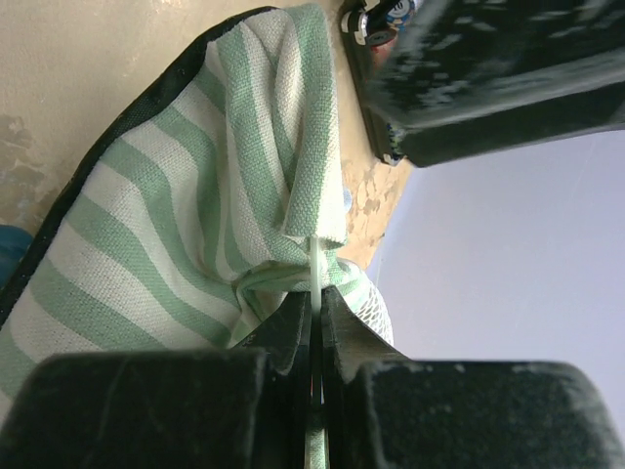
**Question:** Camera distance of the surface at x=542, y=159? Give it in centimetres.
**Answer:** 59.6

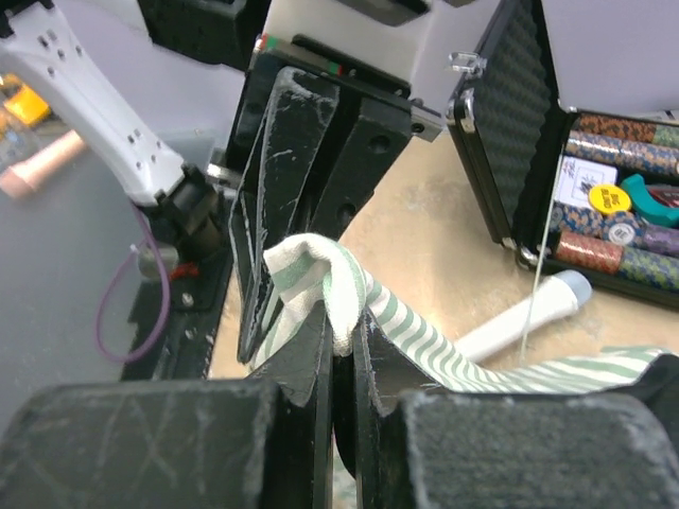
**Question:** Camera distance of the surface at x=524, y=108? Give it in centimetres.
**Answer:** 52.6

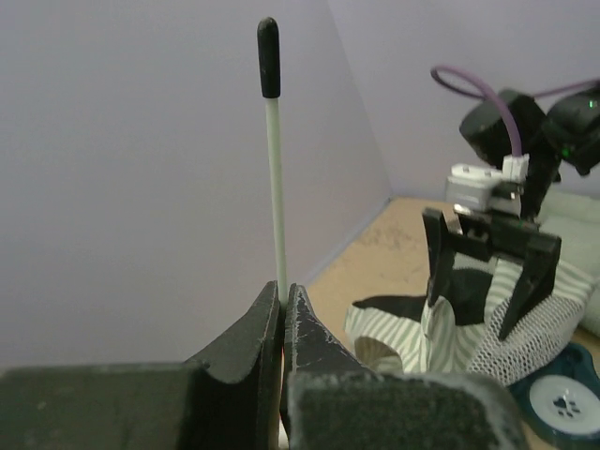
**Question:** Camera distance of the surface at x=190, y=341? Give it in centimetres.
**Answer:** 87.9

